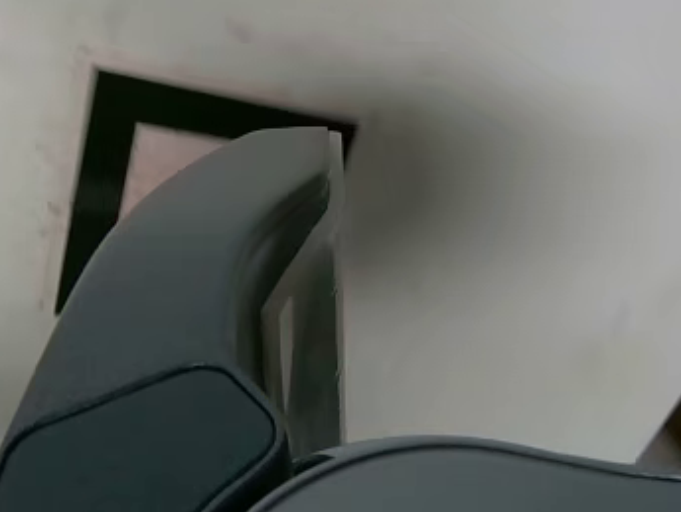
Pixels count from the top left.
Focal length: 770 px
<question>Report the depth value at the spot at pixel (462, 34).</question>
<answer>28.1 cm</answer>
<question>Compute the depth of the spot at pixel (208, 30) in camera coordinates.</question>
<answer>25.8 cm</answer>
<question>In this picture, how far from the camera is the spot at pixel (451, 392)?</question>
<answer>38.5 cm</answer>
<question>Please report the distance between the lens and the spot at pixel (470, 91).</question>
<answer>29.5 cm</answer>
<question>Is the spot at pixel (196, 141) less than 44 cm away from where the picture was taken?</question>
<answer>yes</answer>
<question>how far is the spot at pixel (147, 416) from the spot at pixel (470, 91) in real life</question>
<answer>24.5 cm</answer>
